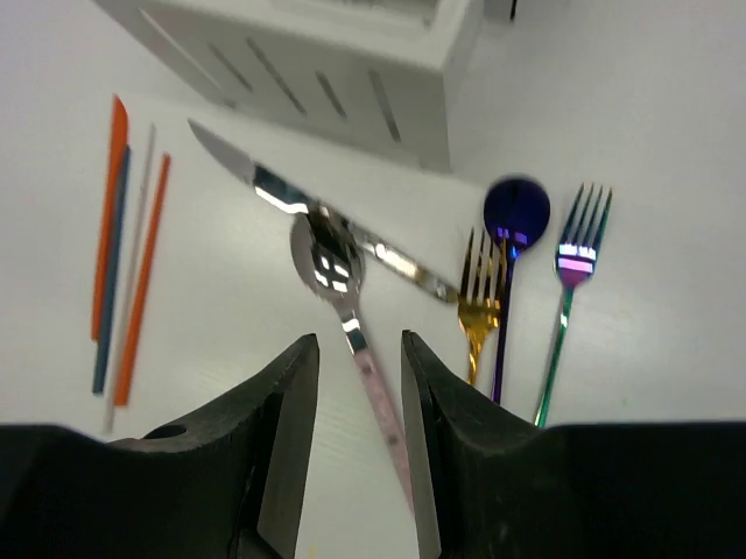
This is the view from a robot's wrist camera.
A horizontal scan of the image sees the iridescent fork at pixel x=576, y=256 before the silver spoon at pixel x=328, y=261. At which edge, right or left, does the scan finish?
left

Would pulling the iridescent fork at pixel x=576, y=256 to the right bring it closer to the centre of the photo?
no

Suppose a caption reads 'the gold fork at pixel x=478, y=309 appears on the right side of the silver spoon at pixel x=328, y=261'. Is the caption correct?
yes

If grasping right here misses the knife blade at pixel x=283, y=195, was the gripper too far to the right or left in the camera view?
right

